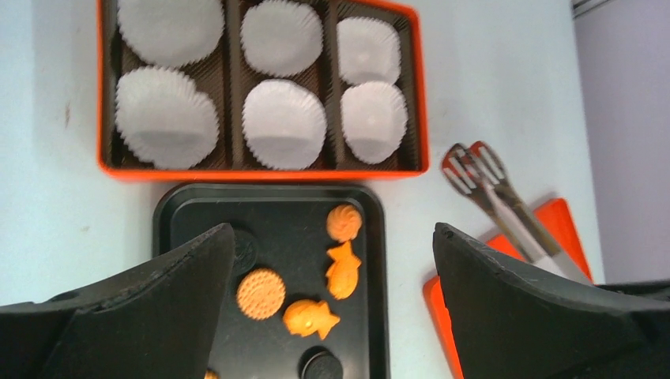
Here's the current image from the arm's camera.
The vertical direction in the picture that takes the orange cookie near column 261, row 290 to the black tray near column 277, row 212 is up.
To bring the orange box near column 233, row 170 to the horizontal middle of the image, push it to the right.
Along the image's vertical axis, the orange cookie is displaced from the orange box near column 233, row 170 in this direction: down.
